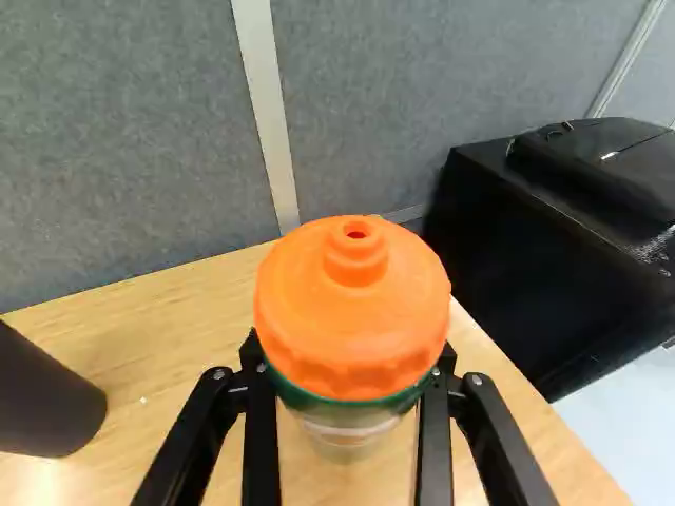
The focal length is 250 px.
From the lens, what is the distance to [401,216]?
0.619 metres

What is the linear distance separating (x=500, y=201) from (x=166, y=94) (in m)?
0.525

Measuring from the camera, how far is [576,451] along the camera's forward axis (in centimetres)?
24.3

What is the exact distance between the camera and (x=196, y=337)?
1.052 feet

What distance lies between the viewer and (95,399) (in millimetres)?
246

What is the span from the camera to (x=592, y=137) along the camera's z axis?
1.429 ft

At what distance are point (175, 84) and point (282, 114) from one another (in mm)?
128

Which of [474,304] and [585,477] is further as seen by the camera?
[474,304]

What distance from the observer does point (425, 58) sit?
38.7cm

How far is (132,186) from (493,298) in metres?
0.664

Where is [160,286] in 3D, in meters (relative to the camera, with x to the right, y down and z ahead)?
(-0.281, 0.034, 0.375)

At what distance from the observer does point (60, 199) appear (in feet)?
1.002

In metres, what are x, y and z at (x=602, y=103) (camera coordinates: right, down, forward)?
(0.668, -0.418, 0.626)

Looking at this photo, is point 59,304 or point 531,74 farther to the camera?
point 531,74

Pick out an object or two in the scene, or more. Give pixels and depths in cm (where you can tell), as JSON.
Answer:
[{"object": "dark cup", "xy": [42, 396]}, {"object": "counter", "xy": [191, 316], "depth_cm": 34.2}]

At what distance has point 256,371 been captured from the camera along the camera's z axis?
4.70 inches

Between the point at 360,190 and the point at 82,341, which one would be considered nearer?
the point at 82,341

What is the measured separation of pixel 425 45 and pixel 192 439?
0.517 m
